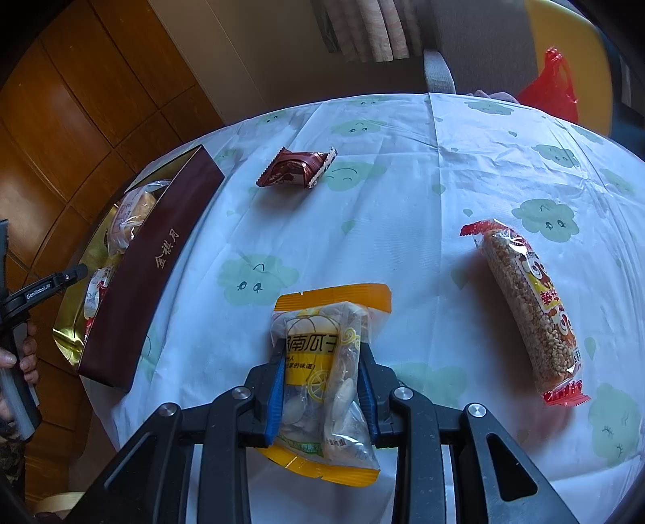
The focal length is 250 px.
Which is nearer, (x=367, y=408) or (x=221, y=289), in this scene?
(x=367, y=408)

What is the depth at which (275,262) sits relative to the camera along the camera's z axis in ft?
0.58

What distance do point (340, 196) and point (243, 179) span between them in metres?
0.12

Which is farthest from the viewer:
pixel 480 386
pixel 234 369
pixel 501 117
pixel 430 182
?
pixel 501 117

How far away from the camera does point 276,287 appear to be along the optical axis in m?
0.16

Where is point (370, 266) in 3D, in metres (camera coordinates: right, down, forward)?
(0.030, -0.009, 0.150)

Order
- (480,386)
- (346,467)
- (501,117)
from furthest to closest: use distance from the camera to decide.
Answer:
(501,117), (480,386), (346,467)

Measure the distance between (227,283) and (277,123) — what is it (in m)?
0.30

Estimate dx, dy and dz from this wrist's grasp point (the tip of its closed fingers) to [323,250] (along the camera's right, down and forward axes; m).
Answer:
(0.001, -0.058, 0.039)

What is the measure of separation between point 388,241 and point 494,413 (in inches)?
4.74

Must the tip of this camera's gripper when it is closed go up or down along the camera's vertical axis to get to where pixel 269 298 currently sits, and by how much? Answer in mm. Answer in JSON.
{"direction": "up", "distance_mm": 25}

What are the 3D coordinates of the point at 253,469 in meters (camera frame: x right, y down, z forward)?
(-0.037, 0.102, 0.102)

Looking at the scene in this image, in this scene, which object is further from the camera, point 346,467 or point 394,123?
point 394,123

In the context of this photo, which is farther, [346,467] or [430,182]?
[430,182]

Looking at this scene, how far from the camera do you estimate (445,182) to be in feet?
0.55

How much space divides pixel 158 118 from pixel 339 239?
1.64 meters

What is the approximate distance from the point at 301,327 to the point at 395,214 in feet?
0.36

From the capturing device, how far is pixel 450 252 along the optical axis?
137 millimetres

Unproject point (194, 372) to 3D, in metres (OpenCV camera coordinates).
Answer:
(-0.086, 0.062, 0.144)

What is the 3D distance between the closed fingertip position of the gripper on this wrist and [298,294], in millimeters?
32

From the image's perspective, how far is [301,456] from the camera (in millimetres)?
81

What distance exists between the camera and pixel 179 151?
0.49 m

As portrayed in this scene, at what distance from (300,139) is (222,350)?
255 millimetres

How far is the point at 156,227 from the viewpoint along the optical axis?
0.610ft

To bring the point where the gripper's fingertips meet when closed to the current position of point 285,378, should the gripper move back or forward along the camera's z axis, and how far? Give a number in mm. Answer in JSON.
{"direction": "back", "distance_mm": 31}

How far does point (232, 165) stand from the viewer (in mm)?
286

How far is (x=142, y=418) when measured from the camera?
135mm
